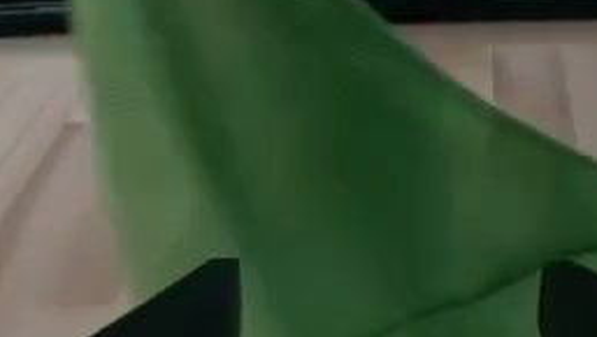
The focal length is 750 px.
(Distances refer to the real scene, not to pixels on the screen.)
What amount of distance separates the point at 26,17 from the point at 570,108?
1.382 feet

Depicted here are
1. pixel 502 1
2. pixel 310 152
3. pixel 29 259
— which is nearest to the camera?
pixel 310 152

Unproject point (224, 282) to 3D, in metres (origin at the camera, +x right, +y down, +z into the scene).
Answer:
(-0.009, 0.015, 0.097)

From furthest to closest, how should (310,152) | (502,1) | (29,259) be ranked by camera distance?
(502,1) → (29,259) → (310,152)

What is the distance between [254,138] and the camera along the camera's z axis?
0.149m

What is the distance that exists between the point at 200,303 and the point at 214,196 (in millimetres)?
61

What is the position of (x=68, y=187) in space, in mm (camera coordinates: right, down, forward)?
(-135, 11, 451)

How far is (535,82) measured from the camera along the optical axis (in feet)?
1.521

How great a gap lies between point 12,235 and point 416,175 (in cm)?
33.0

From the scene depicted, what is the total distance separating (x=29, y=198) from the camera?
446 mm

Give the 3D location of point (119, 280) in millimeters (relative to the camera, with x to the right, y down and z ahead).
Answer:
(-89, 56, 383)

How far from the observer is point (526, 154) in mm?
143

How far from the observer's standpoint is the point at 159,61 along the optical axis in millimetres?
141

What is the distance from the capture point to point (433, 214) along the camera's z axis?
0.501ft

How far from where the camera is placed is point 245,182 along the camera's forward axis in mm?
151

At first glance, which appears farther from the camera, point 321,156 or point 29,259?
point 29,259

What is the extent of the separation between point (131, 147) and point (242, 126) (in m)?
0.022

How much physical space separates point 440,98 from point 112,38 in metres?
0.063

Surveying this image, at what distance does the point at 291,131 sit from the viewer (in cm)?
15.0

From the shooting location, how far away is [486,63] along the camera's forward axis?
48.8 cm
